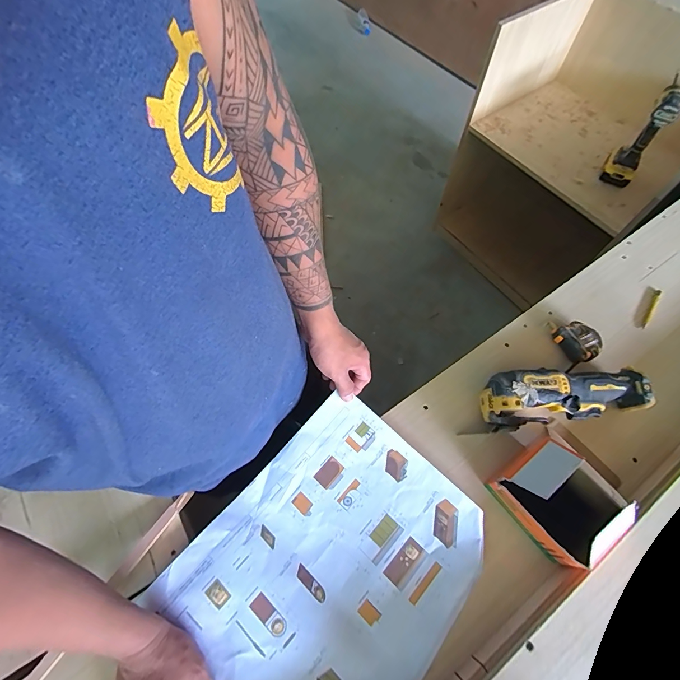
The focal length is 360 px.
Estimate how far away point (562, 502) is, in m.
0.425
